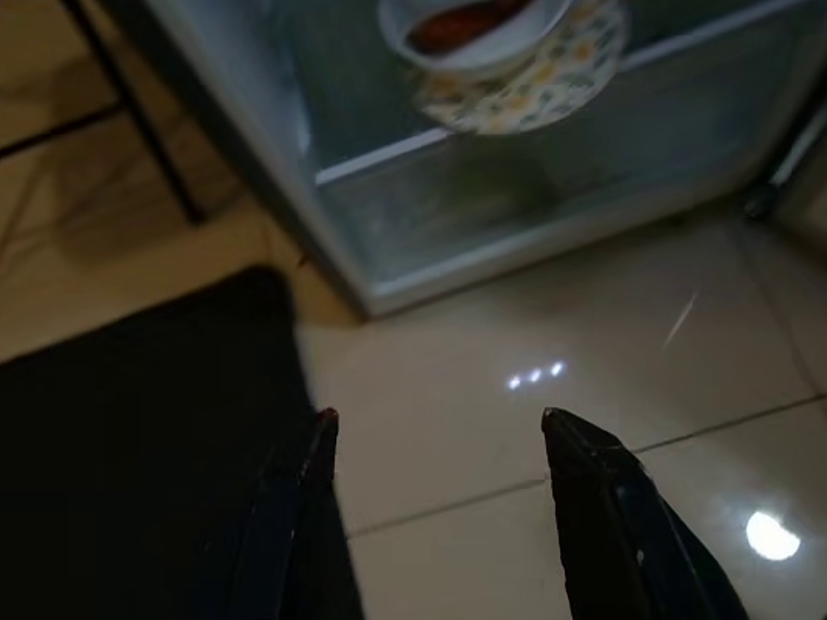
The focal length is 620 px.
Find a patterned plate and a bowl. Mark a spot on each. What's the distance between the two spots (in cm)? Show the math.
Patterned plate: at (576, 62), depth ≈ 37.2 cm
Bowl: at (500, 51), depth ≈ 37.4 cm
Gap across the image ≈ 4.6 cm
Depth gap = 37.4 - 37.2 = 0.2 cm
Total distance = √(gap across the image² + depth gap²) = √(4.6² + 0.2²) = 4.6 cm
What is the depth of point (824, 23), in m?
0.377
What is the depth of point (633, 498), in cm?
7.9
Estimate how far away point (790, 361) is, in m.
0.553
